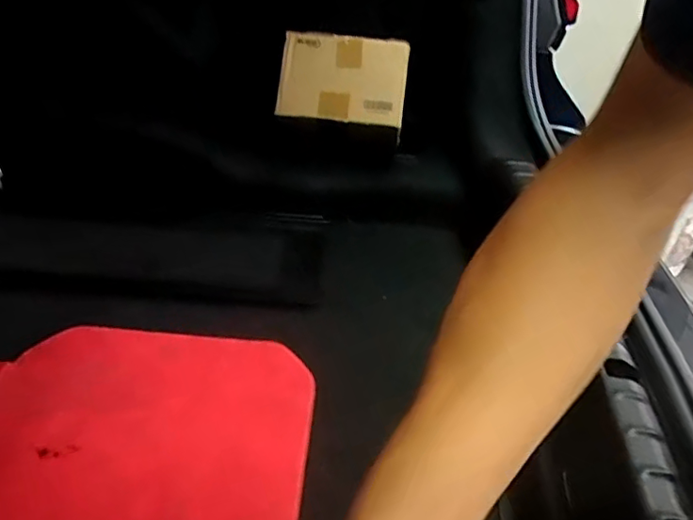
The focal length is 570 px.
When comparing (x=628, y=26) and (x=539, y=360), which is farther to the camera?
(x=628, y=26)

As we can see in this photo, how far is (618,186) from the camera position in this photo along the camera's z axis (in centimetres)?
26.0

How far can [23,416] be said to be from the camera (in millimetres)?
568

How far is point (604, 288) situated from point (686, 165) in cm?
6.4

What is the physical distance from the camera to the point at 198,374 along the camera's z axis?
0.611 m

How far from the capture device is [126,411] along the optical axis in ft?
1.915

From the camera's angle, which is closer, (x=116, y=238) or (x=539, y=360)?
(x=539, y=360)

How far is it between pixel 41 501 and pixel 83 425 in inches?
3.25

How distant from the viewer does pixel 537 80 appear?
34.30 inches

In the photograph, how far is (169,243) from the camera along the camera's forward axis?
2.793 ft

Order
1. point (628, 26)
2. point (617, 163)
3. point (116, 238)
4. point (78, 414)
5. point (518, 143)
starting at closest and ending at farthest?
point (617, 163) < point (78, 414) < point (116, 238) < point (518, 143) < point (628, 26)

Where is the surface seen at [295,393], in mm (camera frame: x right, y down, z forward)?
(-54, 140, 602)

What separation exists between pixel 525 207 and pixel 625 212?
4.5 cm

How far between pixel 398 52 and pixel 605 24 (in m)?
1.134

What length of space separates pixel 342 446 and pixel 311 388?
0.071 meters

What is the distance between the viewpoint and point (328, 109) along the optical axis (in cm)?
85.5

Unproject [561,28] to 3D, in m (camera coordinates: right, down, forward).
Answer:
(0.327, -0.352, 0.879)

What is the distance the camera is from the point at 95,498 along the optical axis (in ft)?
1.677

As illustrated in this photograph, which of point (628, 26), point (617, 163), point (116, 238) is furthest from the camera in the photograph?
point (628, 26)

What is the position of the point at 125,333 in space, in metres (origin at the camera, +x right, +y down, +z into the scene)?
(-0.254, 0.085, 0.657)

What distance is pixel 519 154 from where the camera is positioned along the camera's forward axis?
1.042 metres

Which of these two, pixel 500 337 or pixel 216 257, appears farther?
pixel 216 257

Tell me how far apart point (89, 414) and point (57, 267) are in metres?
0.288
